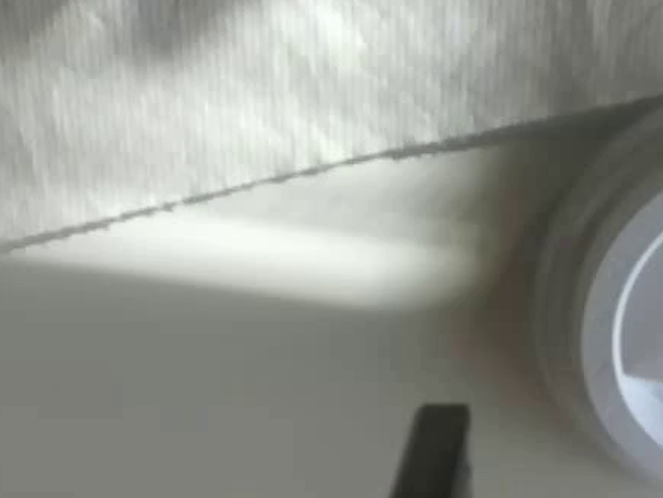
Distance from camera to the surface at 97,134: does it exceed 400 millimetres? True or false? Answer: False.
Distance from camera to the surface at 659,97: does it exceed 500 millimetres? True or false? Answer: False.
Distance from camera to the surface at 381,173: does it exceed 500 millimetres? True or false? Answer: False.
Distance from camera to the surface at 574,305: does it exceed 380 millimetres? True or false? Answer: False.
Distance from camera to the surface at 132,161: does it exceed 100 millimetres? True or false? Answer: True.
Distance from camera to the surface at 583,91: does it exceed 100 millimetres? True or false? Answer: True.
